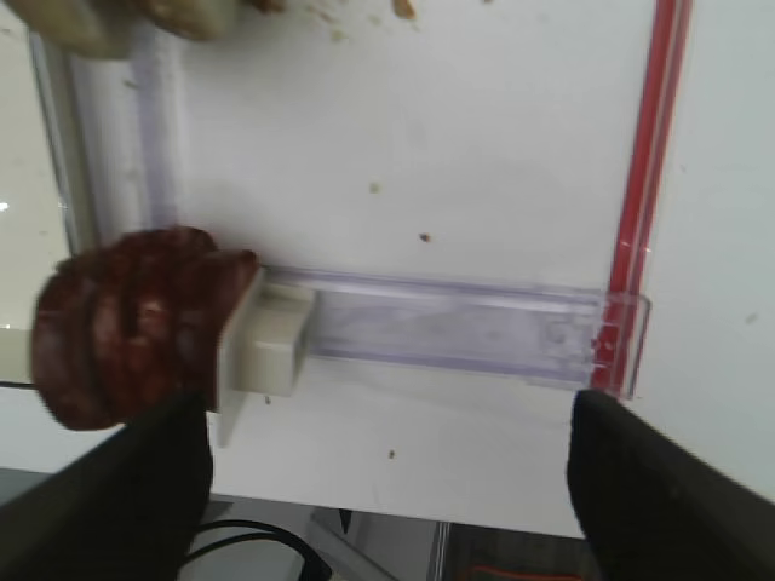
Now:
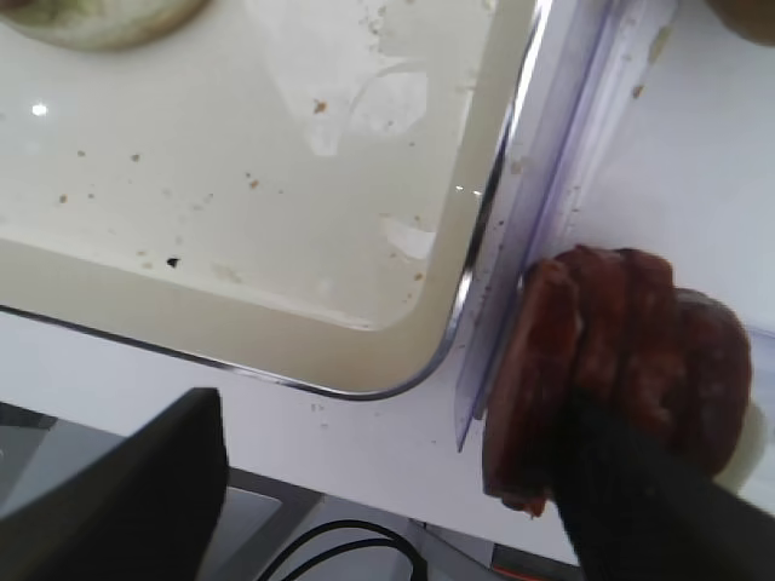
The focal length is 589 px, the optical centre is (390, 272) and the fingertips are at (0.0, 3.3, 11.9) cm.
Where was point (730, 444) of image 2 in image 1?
[216, 357]
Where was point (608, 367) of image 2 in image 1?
[113, 314]
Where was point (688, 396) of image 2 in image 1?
[171, 325]
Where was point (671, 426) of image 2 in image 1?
[148, 349]
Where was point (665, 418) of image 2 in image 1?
[142, 343]
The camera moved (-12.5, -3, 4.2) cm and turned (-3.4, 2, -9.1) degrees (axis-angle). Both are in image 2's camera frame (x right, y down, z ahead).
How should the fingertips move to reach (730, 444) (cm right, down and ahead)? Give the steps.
Match in image 1: (216, 357)
Lens distortion: small
Corrected for the turn = (216, 357) rotated by (3.4, -2, 9.1) degrees = (186, 292)
Disparity in x = 186 - 730 = -544 px
Pixels from centre = 186 - 390 = -204 px
Depth = (focal length * move right - pixels from centre * move ahead) / disparity = (589 * (-12.5) - (-204) * 4.2) / (-544) = (-7362.5 - (-856.8)) / (-544) = -6505.7 / (-544) = 12.0 cm
Right of the camera = (x - centre x) * depth / focal length = (730 - 390) * 12.0 / 589 = 6.9 cm
Down from the camera = (y - centre y) * depth / focal length = (444 - 272) * 12.0 / 589 = 3.5 cm
From the fingertips = (right, down, depth) - fingertips = (6.9, 3.5, 12.0) - (0.0, 3.3, 11.9) = (6.9, 0.2, 0.1) cm
Between the fingers? no
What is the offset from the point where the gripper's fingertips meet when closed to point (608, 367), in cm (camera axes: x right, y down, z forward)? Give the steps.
Match in image 1: (113, 314)
Lens distortion: small
Corrected for the turn = (113, 314) rotated by (3.4, -2, 9.1) degrees = (87, 233)
Disparity in x = 87 - 608 = -521 px
Pixels from centre = 87 - 390 = -303 px
Depth = (focal length * move right - pixels from centre * move ahead) / disparity = (589 * (-12.5) - (-303) * 4.2) / (-521) = (-7362.5 - (-1272.6)) / (-521) = -6089.9 / (-521) = 11.7 cm
Right of the camera = (x - centre x) * depth / focal length = (608 - 390) * 11.7 / 589 = 4.3 cm
Down from the camera = (y - centre y) * depth / focal length = (367 - 272) * 11.7 / 589 = 1.9 cm
From the fingertips = (right, down, depth) - fingertips = (4.3, 1.9, 11.7) - (0.0, 3.3, 11.9) = (4.3, -1.4, -0.2) cm
Between the fingers? maybe
